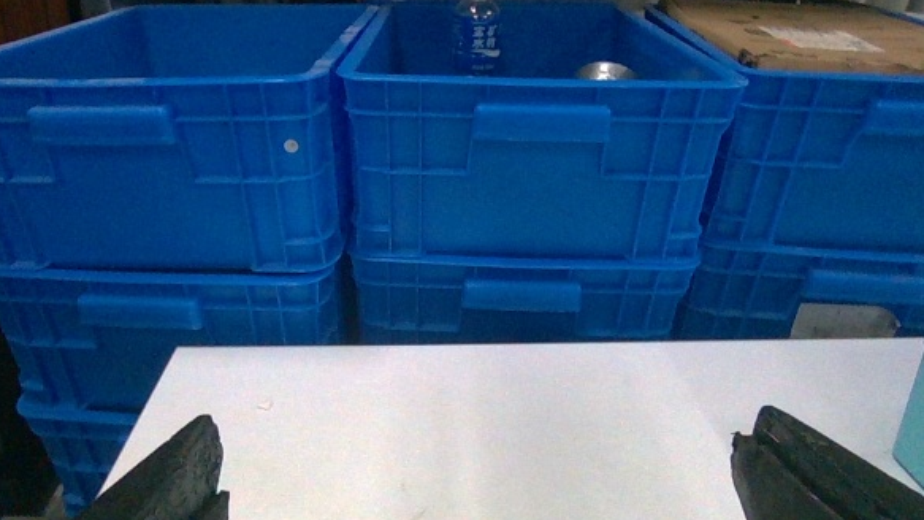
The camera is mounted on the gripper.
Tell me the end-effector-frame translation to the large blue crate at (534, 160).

right 3.1 in, down 4.4 in and forward 16.4 in

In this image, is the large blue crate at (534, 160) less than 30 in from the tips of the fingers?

yes

